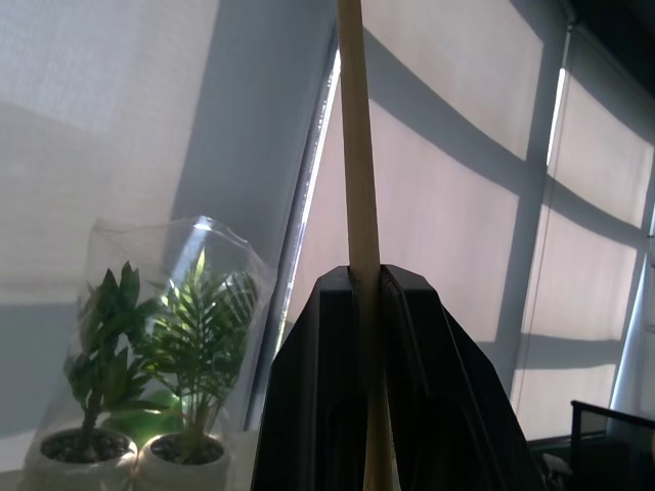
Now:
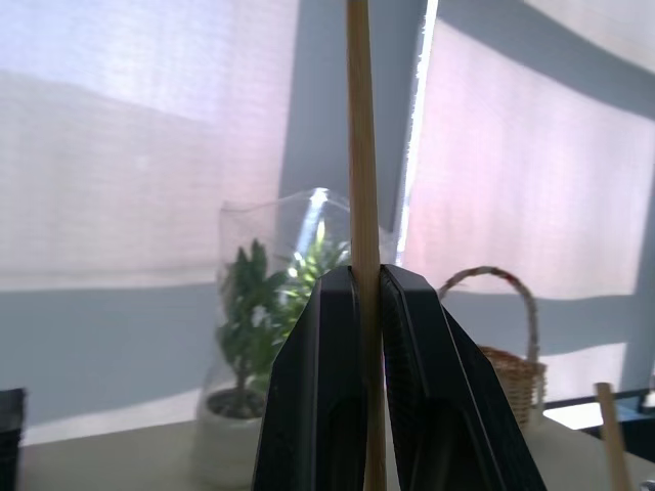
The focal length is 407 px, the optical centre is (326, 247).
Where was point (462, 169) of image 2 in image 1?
hidden
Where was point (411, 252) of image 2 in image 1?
[299, 289]
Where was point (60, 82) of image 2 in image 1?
out of view
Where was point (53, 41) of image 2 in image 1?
out of view
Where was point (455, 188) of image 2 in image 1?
hidden
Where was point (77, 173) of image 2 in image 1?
out of view
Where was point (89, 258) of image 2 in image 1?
out of view
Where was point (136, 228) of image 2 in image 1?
out of view
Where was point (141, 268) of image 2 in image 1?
out of view
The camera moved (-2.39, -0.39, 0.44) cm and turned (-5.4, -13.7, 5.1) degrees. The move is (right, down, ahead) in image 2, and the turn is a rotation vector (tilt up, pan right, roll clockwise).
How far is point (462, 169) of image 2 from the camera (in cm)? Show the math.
Same point in image 1: hidden, so can't triangulate
Estimated depth: about 81.9 cm
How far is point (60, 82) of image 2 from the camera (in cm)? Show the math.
Same point in image 1: out of view, so can't triangulate
Estimated depth: about 49.3 cm
